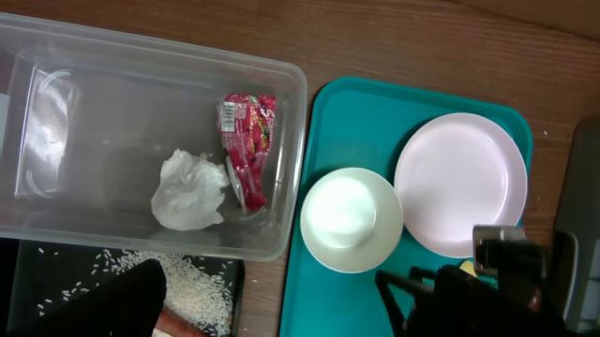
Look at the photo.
**Question:** If the picture stays fixed, which way must the frame move to put the round pale plate at (458, 183) in the centre, left or right?
**Answer:** right

**Question:** Where would you grab the crumpled white napkin at (191, 191), its left or right side, to pull it out toward the nearest side edge of the image?
**Answer:** left

